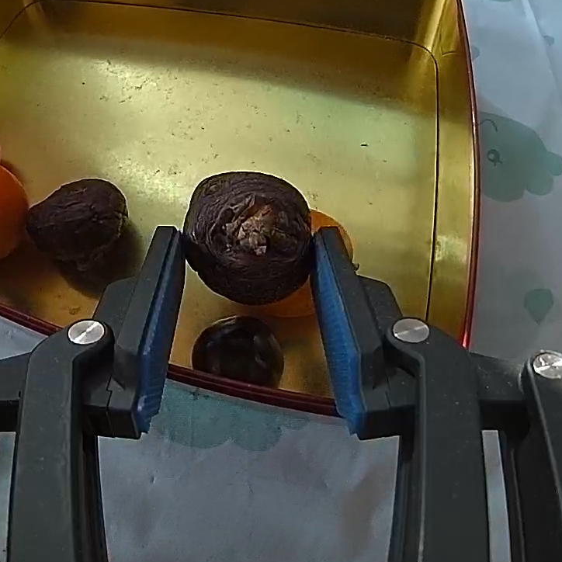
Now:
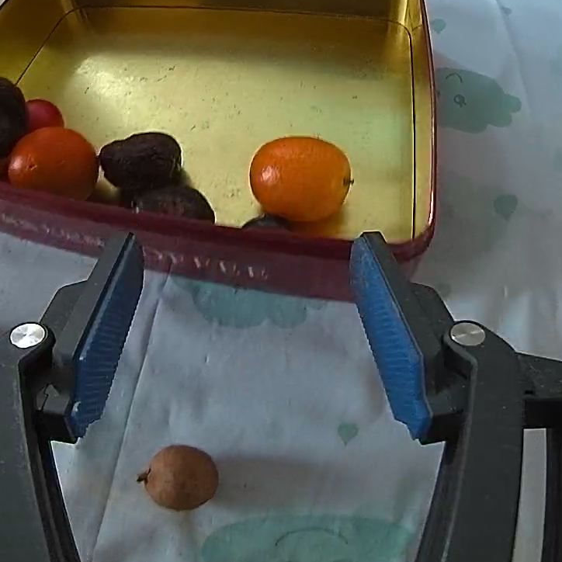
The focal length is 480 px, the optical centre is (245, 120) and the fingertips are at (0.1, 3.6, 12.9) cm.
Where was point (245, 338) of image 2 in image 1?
[202, 458]
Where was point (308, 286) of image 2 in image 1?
[286, 395]
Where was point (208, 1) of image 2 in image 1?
[194, 1]
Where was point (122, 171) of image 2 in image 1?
[57, 234]
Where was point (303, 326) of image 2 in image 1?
[273, 450]
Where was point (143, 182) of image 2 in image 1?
[79, 248]
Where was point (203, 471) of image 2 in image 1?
out of view
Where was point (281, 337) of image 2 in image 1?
[245, 461]
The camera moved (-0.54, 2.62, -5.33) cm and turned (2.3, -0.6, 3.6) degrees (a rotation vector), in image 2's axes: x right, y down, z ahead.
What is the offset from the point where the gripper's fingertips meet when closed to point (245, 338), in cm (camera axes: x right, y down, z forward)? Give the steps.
In image 1: (202, 458)
Lens distortion: too large to triangulate
Depth by eye ≈ 17.0 cm
Right of the camera ≈ 0.0 cm
Down from the camera ≈ 8.3 cm
Offset = (right, down, depth) - fingertips = (0.0, 8.3, 17.0) - (0.1, 3.6, 12.9) = (-0.1, 4.7, 4.1) cm
Would closing now pinch that exact spot? no
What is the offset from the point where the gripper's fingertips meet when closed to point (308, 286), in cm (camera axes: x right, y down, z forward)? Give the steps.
In image 1: (286, 395)
Lens distortion: too large to triangulate
Depth by eye ≈ 16.9 cm
Right of the camera ≈ 2.3 cm
Down from the camera ≈ 6.2 cm
Offset = (right, down, depth) - fingertips = (2.3, 6.2, 16.9) - (0.1, 3.6, 12.9) = (2.2, 2.6, 4.0) cm
Would closing now pinch that exact spot? no
